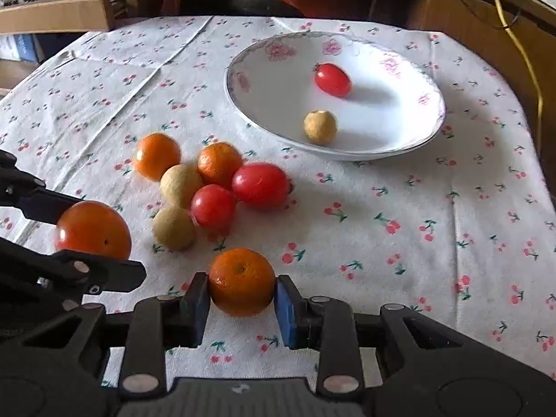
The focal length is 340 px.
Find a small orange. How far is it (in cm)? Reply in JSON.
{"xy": [241, 285], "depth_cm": 13.5}
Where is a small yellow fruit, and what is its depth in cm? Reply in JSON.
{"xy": [320, 123], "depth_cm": 23.0}
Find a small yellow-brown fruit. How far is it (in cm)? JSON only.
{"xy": [180, 181], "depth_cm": 21.1}
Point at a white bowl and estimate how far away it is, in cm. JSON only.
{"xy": [394, 109], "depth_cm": 27.0}
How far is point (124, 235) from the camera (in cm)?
17.0
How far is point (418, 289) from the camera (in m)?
0.179
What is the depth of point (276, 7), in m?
0.440
